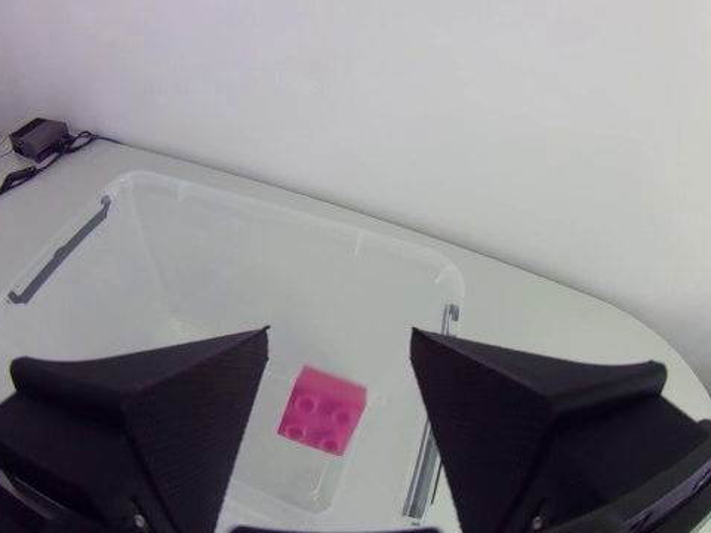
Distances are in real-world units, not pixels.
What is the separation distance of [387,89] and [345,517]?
18.49 inches

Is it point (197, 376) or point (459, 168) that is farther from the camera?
point (459, 168)

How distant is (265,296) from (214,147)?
0.393 m

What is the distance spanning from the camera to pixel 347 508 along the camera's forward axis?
0.242 meters

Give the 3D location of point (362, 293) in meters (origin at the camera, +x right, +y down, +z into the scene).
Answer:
(0.005, 0.020, 0.244)

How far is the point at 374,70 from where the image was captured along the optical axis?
369 millimetres

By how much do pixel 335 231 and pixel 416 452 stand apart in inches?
5.57

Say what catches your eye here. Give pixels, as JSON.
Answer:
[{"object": "container", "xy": [283, 208]}]

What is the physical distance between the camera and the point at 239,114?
47.2cm

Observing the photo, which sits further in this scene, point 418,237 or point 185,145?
point 185,145

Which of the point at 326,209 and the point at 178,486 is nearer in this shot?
the point at 178,486

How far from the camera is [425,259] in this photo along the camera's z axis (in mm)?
212

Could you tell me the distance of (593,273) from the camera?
1.481 ft

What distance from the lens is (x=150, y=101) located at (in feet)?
1.641

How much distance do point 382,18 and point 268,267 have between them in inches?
12.41

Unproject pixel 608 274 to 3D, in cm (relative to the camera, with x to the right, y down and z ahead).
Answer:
(41.6, 1.9, 44.1)

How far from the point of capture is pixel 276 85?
421 mm

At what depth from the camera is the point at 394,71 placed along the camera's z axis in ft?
1.190
